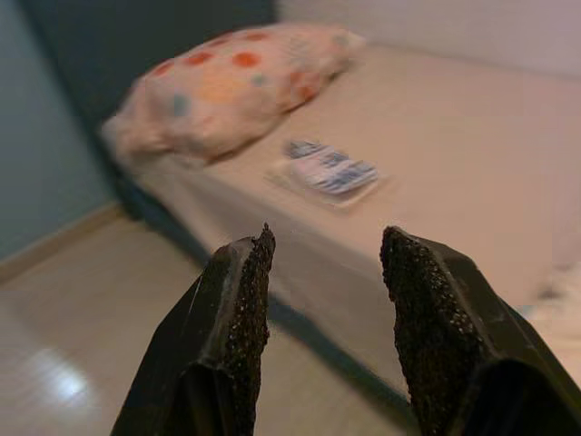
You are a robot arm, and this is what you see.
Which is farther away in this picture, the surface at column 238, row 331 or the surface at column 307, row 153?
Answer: surface at column 307, row 153
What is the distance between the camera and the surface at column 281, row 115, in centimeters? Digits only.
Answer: 89.8
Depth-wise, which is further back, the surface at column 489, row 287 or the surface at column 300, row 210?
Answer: surface at column 300, row 210
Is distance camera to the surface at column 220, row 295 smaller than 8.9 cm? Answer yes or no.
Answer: Yes.
